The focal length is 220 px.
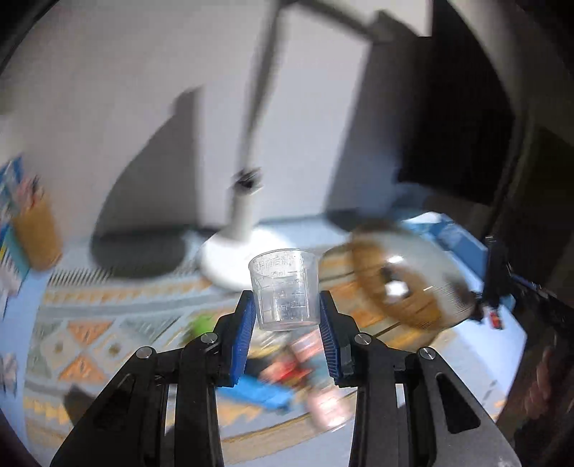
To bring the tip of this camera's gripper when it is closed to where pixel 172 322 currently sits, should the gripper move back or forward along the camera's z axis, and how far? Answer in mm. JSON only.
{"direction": "forward", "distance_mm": 112}

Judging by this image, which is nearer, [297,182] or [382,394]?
[382,394]

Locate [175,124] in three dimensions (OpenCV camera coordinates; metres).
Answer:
(-0.171, -0.181, 0.282)

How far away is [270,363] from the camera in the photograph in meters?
0.203

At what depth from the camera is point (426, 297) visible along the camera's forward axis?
0.363m

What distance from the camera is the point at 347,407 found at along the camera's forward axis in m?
0.191

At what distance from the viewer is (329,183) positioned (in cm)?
46.6

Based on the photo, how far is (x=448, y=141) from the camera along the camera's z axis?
378 mm

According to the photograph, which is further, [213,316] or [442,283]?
[442,283]

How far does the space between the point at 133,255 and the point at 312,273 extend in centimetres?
33.4

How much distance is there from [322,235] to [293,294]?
1.206 ft

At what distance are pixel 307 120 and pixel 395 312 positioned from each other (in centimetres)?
34.5

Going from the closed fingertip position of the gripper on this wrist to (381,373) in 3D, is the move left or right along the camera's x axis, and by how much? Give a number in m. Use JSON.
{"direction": "right", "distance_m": 0.032}

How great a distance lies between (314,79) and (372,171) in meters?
0.267

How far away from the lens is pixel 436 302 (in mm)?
355

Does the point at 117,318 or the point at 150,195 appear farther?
the point at 150,195

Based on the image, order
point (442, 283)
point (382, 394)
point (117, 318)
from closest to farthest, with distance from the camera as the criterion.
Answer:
point (382, 394) < point (117, 318) < point (442, 283)

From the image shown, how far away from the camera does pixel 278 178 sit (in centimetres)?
41.3

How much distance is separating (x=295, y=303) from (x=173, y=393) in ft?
0.458

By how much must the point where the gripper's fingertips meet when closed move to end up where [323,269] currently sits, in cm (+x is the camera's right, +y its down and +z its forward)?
(6.9, 1.7, 25.8)

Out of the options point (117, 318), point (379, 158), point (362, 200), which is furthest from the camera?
point (362, 200)

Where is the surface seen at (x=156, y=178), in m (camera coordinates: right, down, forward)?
(-0.218, -0.105, 0.320)

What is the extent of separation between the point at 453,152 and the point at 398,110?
0.179m

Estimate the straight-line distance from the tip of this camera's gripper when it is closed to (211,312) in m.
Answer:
0.182

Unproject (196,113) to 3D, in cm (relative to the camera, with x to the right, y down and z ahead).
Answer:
(-13.9, -19.8, 28.5)

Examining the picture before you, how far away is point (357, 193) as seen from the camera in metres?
0.518

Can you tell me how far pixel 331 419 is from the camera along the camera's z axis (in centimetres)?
17.1
